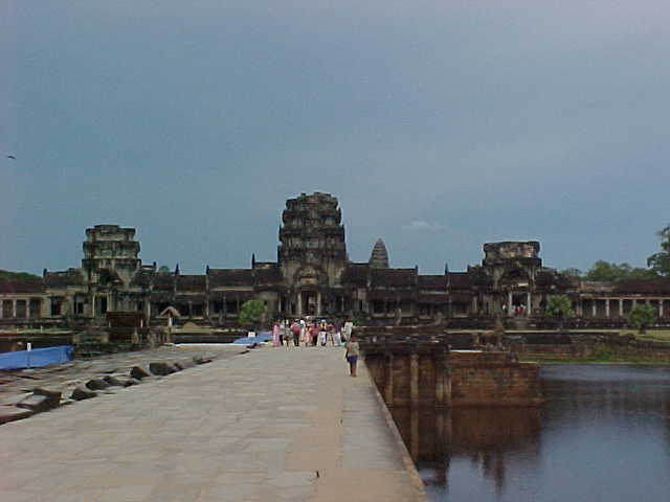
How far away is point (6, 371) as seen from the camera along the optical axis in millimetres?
29125

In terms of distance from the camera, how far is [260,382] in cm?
2188

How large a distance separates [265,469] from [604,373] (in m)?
53.1

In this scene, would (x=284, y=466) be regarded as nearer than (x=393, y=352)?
Yes

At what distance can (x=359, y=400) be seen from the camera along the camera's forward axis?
17859 millimetres

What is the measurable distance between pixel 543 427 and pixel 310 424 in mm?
25662

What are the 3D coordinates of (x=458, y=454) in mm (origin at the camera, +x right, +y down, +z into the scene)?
(4894, 8102, 32594)

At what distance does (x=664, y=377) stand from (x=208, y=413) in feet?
157

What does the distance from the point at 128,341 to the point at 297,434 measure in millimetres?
30521

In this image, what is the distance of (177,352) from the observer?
123 ft

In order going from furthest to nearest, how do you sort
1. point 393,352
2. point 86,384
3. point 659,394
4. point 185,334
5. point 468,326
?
1. point 468,326
2. point 185,334
3. point 659,394
4. point 393,352
5. point 86,384

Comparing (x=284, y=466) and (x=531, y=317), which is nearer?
(x=284, y=466)

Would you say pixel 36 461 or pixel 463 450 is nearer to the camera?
pixel 36 461

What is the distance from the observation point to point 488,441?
34375 mm

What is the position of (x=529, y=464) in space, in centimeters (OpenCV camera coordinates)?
(720, 794, 3039)

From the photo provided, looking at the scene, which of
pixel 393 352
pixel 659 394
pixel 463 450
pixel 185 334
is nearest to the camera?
pixel 463 450

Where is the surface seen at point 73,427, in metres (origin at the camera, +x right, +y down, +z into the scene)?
(-4.42, 2.98, 13.86)

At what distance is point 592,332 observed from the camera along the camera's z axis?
7225cm

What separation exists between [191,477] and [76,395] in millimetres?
9563

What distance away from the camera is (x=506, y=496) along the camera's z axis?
1021 inches

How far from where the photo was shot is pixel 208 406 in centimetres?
1680

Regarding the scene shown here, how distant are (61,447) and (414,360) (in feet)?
99.0

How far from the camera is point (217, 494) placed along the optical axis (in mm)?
9055
